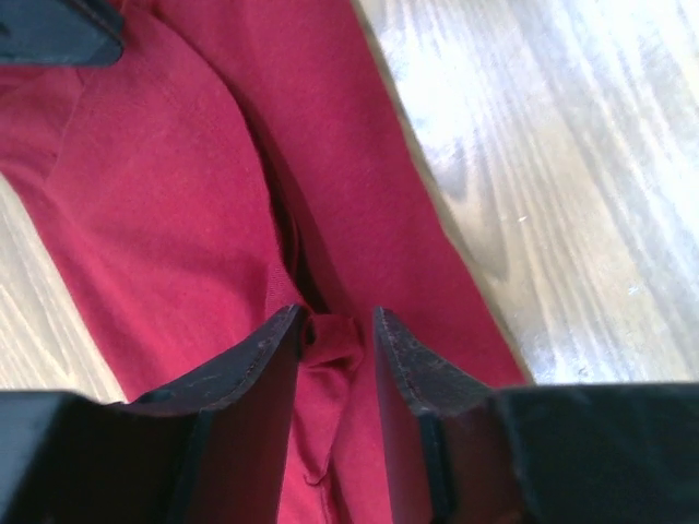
In this image, which is closer: point (670, 145) or point (223, 295)? Point (670, 145)
How much extra depth does point (42, 341) have over point (466, 34)? A rough figure will do. 5 in
Tell me if point (79, 163) is farther away than point (504, 463). Reply YES or NO. YES
Estimate how far from the lens point (140, 312) is. A rough figure will do. 9 in
